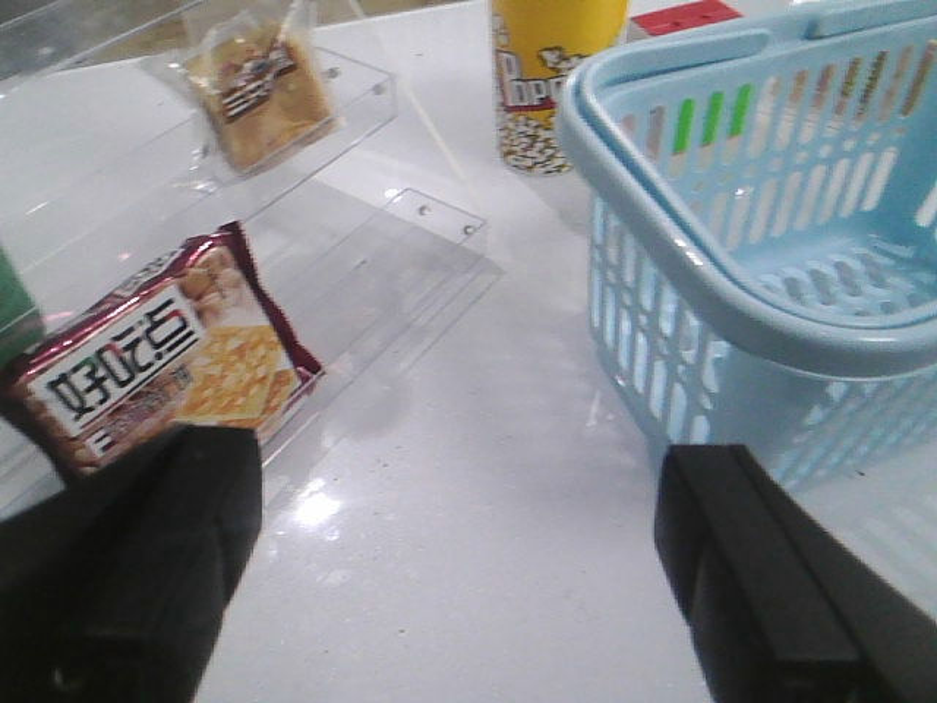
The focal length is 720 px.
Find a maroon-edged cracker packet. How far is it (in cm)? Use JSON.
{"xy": [186, 343], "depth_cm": 37.9}
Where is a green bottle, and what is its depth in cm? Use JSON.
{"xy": [21, 322], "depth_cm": 35.1}
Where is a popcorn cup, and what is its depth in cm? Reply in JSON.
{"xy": [542, 37], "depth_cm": 52.7}
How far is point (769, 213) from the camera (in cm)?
49.8
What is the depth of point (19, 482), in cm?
43.7
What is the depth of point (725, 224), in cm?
49.2
